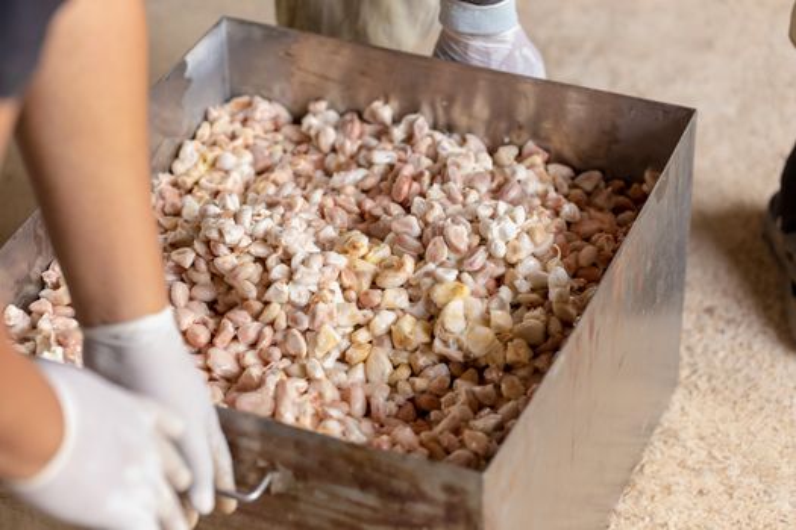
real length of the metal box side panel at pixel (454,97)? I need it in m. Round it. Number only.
0.5
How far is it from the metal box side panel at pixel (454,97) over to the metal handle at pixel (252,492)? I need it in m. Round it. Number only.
0.7
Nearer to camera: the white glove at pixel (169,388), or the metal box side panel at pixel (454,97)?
white glove
